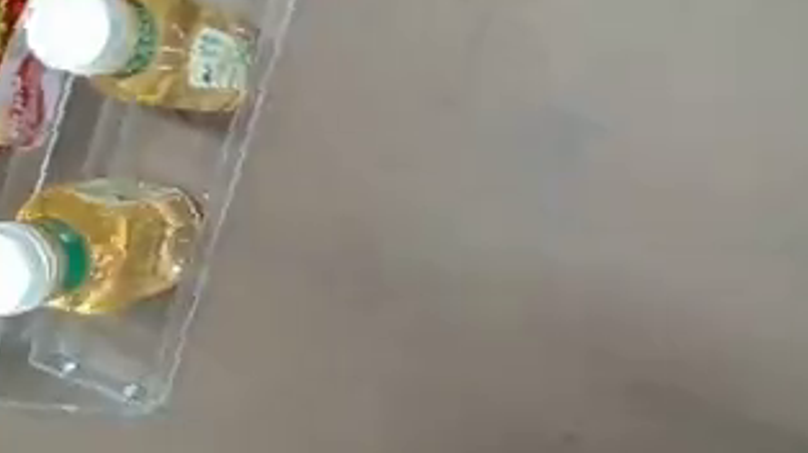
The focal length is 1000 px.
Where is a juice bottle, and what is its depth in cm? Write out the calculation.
Pixel: (104, 243)
Edge pixels: (73, 184), (76, 313)
Apparent size = √((76 − 73)² + (313 − 184)²) = 129 px
True size ≈ 6.6 cm
Depth = focal length × true size / apparent size = 1000 × 6.6 / 129 = 51.2 cm
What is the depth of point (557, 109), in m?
0.56
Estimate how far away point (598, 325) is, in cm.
57.7
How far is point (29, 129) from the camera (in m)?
0.50
